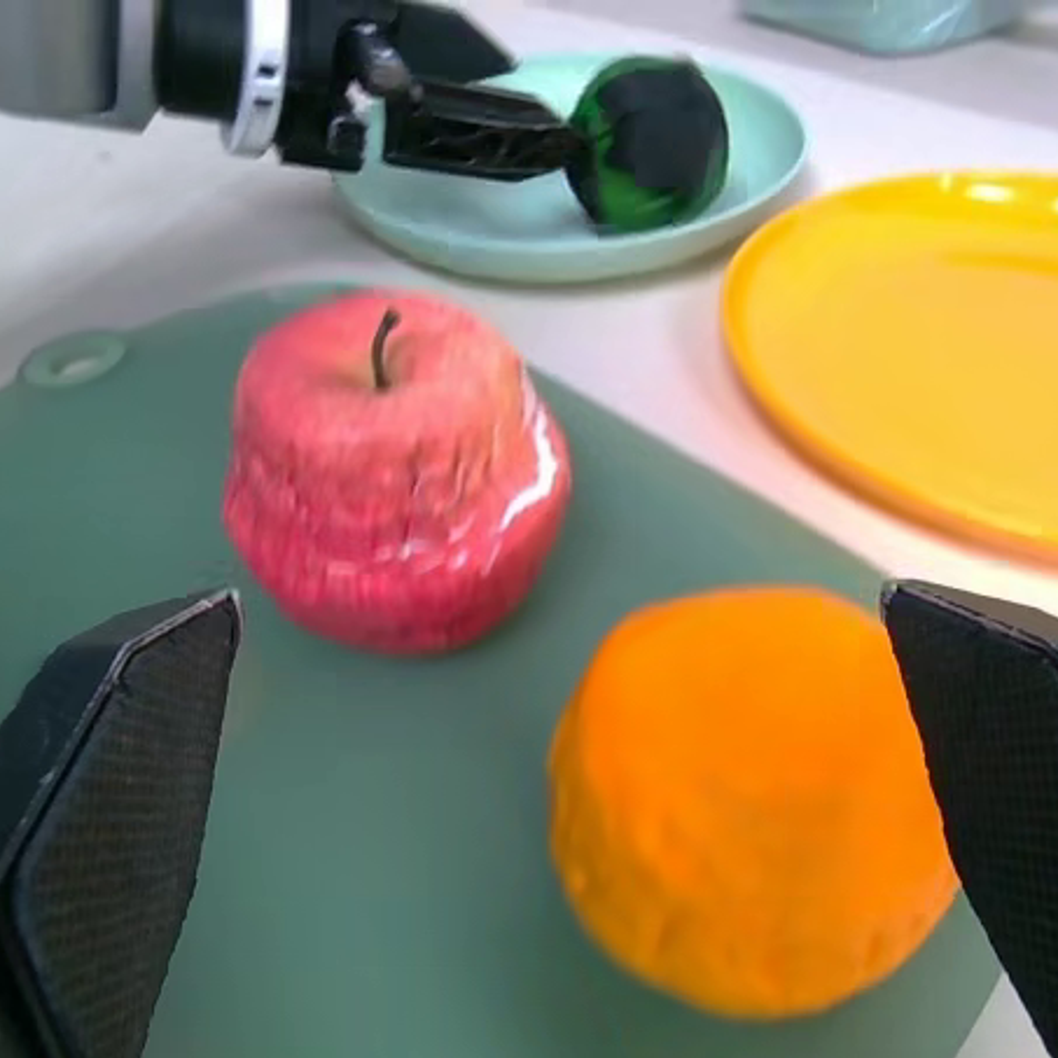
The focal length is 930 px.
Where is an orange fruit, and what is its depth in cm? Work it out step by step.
Position in the image: (753, 795)
Opposite edges: (681, 599), (796, 1014)
Size in the image = sqrt((796 - 681)^2 + (1014 - 599)^2) = 431 px
Actual size ≈ 6.4 cm
Depth = focal length * actual size / size in the image = 930 * 6.4 / 431 = 13.8 cm
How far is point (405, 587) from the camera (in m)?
0.185
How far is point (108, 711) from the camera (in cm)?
6.8
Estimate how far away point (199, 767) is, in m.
0.087
